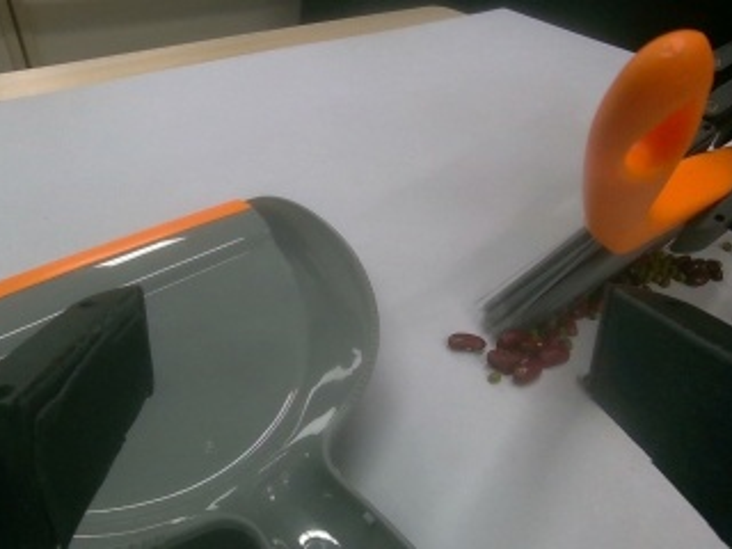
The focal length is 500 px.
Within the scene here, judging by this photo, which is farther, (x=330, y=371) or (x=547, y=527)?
(x=330, y=371)

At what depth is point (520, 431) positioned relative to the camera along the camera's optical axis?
0.187 meters

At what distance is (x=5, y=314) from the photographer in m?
0.179

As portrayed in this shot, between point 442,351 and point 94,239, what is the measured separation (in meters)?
0.167

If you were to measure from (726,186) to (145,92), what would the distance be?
339 millimetres

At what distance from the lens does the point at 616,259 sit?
0.688 ft

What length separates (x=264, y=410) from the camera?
6.80 inches

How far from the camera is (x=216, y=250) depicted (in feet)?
0.738

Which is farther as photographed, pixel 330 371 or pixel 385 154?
pixel 385 154

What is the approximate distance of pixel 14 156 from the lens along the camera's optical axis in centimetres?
26.2

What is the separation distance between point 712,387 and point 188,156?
0.918 ft

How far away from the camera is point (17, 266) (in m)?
0.201

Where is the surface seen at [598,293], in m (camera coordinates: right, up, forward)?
(0.107, -0.009, 0.241)

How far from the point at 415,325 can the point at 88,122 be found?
0.246 meters

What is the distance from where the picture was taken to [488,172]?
32.6cm

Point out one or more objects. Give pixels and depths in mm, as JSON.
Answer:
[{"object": "dustpan", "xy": [213, 332], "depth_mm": 192}]

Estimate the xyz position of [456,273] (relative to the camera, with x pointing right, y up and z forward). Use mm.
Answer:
(43, 1, 247)

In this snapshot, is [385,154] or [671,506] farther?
[385,154]
